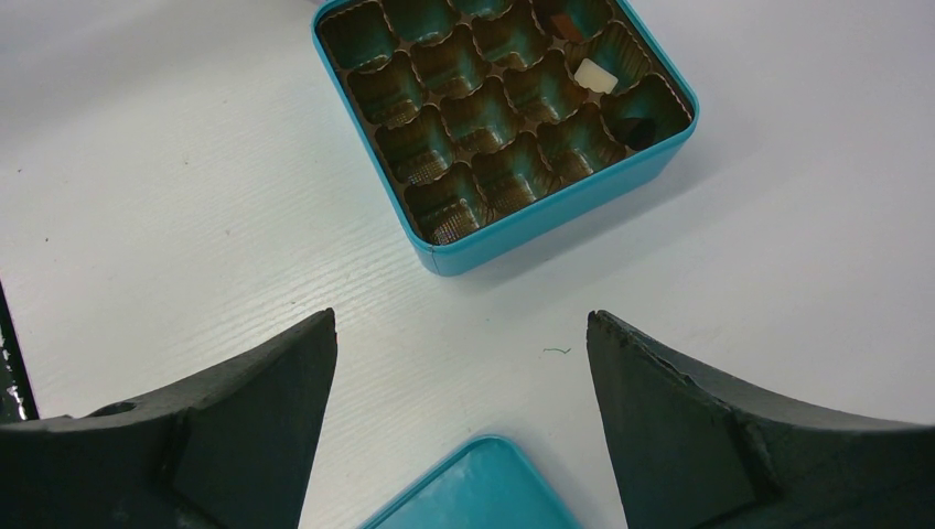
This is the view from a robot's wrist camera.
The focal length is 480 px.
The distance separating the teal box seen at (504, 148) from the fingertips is 0.168 meters.
